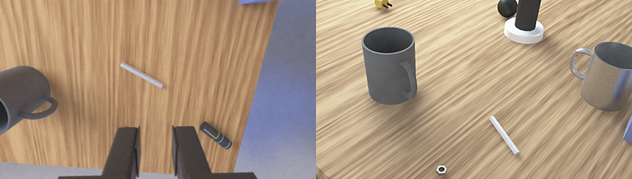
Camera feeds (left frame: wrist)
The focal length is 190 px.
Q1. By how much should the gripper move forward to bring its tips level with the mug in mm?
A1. 191 mm.

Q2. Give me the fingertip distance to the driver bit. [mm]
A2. That's about 249 mm.

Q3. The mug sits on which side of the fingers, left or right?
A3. I'm going with left.

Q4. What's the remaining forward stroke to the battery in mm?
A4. That'd be 229 mm.

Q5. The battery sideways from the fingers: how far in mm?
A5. Best guess: 116 mm to the right.

